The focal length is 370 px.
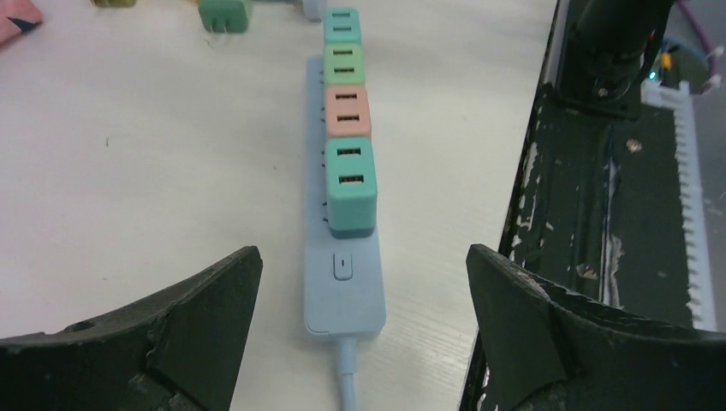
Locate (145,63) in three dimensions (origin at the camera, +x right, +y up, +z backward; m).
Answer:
(-0.206, 0.132, -0.339)

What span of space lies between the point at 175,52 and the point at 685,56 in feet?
1.635

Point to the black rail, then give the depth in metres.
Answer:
[599, 214], 0.264 metres

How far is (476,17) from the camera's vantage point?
0.393 m

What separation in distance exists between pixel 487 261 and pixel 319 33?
1.066 ft

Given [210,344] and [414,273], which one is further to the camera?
[414,273]

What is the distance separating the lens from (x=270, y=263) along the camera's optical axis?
239 mm

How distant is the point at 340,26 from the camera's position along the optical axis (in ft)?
0.837

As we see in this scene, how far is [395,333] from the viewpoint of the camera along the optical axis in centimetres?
21.9

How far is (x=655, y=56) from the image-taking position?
0.342 metres

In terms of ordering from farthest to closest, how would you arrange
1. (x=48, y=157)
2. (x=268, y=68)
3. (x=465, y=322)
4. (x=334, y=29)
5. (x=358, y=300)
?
(x=268, y=68) → (x=48, y=157) → (x=334, y=29) → (x=465, y=322) → (x=358, y=300)

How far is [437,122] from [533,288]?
0.233m

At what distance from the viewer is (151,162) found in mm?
280

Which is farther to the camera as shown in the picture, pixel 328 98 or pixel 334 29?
pixel 334 29

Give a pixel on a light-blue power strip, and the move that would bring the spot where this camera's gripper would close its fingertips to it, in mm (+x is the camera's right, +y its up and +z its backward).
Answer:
(345, 295), offset (-11, -30, -52)

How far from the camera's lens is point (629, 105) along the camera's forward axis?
31.7 centimetres

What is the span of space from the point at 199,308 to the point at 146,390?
24 mm

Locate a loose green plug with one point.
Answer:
(224,15)

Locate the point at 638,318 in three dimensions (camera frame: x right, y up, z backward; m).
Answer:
(0.058, -0.024, -0.078)

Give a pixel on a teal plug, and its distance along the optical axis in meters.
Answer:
(349, 186), 0.185 meters

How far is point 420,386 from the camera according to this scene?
0.668 ft
